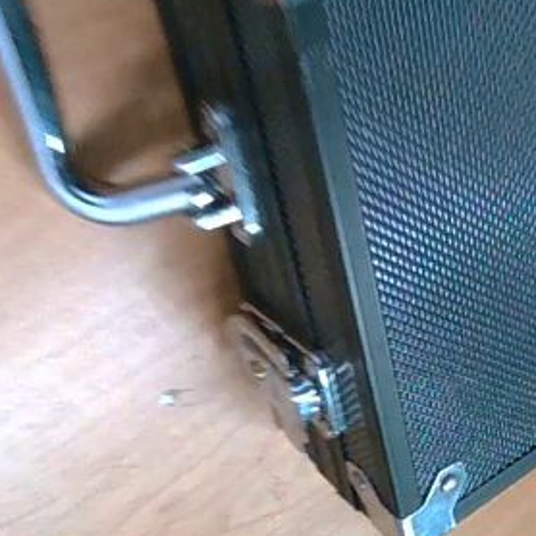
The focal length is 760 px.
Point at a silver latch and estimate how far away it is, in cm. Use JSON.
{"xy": [297, 378], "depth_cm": 18.3}
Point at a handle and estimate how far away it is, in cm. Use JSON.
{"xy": [189, 193], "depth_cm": 17.7}
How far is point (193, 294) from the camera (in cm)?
20.7
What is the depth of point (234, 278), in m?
0.212
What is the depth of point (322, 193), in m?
0.147
